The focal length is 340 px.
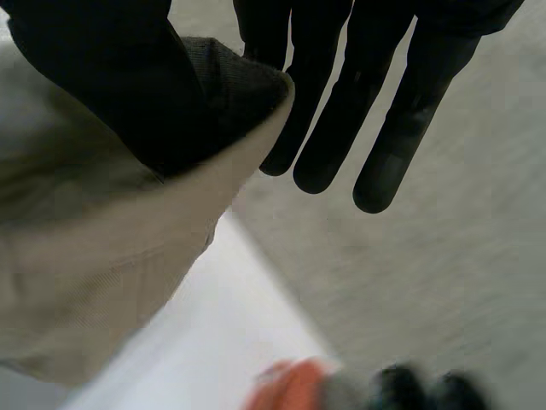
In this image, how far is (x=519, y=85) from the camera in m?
0.53

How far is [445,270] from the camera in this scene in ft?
1.91

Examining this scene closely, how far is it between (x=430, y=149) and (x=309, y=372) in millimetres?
409

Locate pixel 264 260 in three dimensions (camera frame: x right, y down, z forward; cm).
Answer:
(-1.1, 10.9, 63.5)

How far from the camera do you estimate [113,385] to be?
9.01 inches

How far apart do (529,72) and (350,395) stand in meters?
0.55

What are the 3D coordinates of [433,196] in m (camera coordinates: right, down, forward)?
(0.281, -0.011, 0.574)

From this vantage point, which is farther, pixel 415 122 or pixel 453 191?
pixel 453 191

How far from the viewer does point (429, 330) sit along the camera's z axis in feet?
1.96

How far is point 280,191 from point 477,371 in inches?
18.63

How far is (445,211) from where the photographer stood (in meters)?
0.57

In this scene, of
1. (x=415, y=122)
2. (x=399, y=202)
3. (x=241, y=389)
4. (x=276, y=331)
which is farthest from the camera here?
(x=399, y=202)

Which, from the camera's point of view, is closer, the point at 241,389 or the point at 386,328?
the point at 241,389

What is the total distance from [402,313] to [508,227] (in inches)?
9.08

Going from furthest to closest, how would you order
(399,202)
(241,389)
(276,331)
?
(399,202) → (276,331) → (241,389)

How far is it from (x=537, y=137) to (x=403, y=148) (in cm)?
57.1

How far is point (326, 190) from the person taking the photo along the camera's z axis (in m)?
0.61

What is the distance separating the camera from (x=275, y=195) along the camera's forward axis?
0.63 meters

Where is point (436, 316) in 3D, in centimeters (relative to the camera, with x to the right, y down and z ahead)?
(29.5, 20.3, 59.3)

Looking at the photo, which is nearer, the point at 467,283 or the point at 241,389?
the point at 241,389

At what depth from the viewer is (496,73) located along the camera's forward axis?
0.54m

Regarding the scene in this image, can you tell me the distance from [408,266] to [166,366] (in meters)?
0.46

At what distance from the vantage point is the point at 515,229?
55.3 cm
